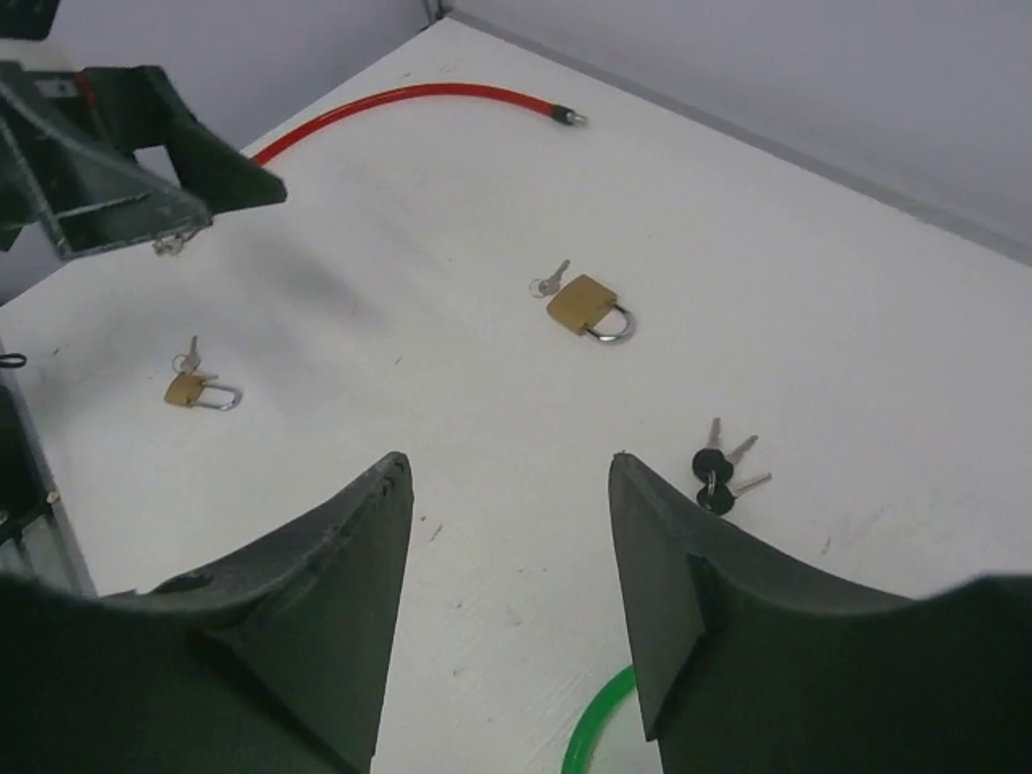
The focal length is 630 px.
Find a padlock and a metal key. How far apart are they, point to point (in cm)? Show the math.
Padlock: pixel (586, 299), depth ≈ 52.9 cm
Metal key: pixel (721, 500), depth ≈ 42.2 cm
Offset across the image ≈ 17.1 cm
Depth offset = 52.9 - 42.2 = 10.7 cm
Distance = √(offset across the image² + depth offset²) = √(17.1² + 10.7²) = 20.2 cm
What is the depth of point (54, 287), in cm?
73.1
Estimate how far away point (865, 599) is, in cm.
6.6
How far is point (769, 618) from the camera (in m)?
0.057
